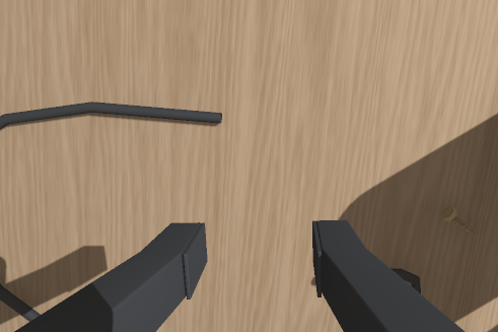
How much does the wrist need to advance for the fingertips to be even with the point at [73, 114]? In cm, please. 6.0 centimetres
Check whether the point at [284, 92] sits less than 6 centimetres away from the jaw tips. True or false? false
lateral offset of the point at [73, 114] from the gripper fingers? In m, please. left 0.086 metres
